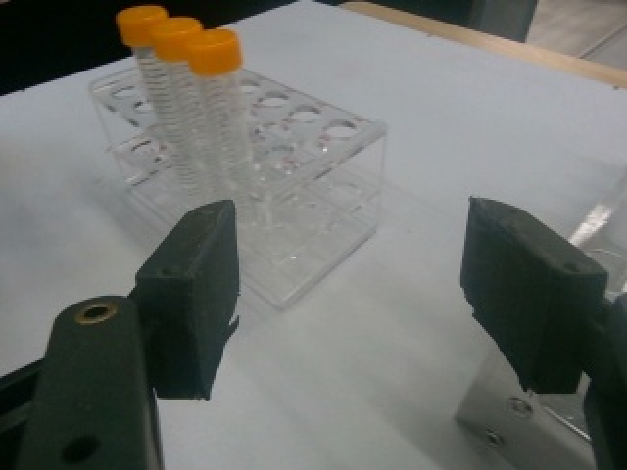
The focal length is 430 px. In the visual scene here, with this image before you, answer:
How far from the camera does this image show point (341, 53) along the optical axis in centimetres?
44.8

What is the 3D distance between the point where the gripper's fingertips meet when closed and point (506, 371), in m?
0.069

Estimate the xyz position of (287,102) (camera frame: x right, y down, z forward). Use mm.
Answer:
(-14, -72, 231)

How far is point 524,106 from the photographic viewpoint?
36.2 cm

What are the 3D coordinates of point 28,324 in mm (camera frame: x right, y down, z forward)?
(-145, 45, 218)

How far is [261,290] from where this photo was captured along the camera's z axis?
22.8 cm

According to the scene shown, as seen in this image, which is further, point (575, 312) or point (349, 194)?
point (349, 194)

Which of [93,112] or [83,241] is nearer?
[83,241]

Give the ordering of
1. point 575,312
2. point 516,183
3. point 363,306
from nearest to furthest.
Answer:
point 575,312 < point 363,306 < point 516,183

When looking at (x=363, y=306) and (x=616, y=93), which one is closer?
(x=363, y=306)

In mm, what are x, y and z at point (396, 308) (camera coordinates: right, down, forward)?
(43, 38, 218)

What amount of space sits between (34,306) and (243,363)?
0.393 ft

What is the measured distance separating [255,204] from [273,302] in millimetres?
65

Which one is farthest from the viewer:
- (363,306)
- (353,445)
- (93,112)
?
(93,112)

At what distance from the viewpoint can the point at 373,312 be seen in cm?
21.7

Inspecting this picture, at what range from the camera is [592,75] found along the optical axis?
1.459ft

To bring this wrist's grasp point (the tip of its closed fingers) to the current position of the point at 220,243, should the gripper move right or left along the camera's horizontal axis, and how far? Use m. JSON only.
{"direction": "left", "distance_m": 0.030}

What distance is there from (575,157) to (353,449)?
26.6 centimetres

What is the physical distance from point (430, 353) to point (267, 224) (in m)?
0.098

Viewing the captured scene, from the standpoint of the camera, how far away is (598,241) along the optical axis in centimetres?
14.6

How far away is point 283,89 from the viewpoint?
24.1 cm

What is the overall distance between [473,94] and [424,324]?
0.255 metres

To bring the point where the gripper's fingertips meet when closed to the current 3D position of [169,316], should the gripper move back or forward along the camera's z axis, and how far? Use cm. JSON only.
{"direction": "back", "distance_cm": 3.8}

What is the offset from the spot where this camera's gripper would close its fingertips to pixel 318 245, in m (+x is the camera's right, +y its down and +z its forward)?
(-0.008, -0.001, 0.124)

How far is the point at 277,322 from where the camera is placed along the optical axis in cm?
21.4

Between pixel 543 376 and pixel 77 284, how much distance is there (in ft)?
0.767

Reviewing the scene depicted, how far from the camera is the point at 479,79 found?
0.399m
